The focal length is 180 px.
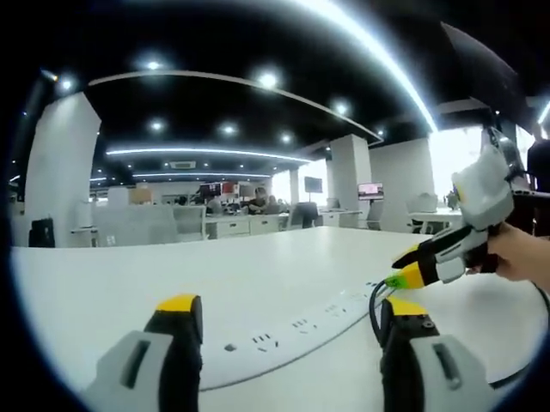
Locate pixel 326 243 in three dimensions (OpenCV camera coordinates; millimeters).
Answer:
(120, 99, 549)

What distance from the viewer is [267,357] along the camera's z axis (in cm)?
10.8

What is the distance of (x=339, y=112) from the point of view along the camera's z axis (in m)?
3.073

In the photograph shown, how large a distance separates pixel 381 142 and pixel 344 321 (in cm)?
546.7

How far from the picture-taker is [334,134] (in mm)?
4442

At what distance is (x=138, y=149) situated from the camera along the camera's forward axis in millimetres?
3299

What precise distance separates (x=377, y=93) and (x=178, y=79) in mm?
3437

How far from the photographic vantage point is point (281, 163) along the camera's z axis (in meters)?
6.296

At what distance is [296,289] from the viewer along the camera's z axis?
9.53 inches

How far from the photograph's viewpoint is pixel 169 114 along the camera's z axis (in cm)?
272.6

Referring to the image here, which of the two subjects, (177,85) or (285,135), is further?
(285,135)

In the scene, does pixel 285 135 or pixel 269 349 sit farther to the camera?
pixel 285 135

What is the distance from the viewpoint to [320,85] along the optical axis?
2504 millimetres

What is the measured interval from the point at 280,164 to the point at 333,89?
154.08 inches

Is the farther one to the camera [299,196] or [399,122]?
[299,196]

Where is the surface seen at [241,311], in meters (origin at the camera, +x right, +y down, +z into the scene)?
(-0.053, 0.116, 0.183)

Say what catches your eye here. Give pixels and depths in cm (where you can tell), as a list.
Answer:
- broad white pillar (58, 166)
- ceiling (259, 112): 334.1 cm
- lit monitor (369, 190): 365.2 cm

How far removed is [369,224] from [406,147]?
105.99 inches
